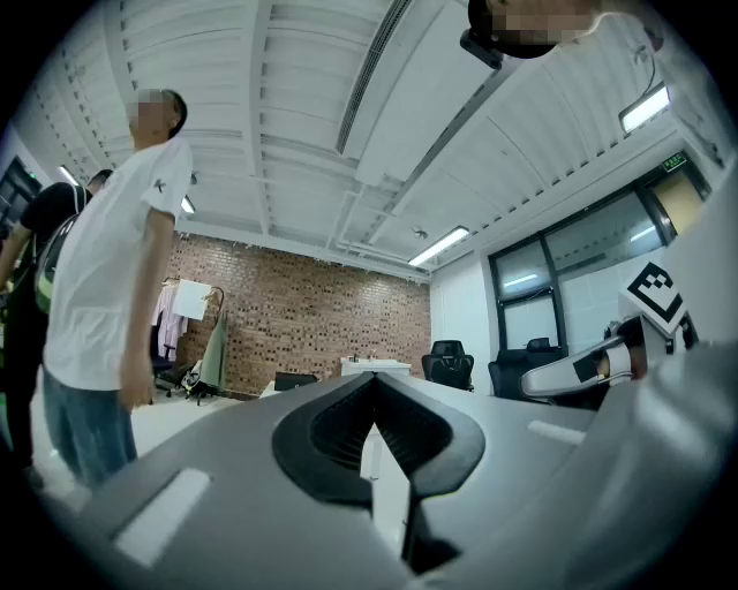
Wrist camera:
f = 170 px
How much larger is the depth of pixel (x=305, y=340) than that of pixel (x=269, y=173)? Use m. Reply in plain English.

Approximately 0.78 m.

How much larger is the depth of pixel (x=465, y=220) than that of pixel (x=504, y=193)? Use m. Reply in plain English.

Approximately 0.64 m.

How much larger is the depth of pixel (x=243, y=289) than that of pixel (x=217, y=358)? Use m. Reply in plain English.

Approximately 0.70 m.

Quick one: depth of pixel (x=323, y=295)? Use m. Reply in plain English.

It's about 2.91 m away.

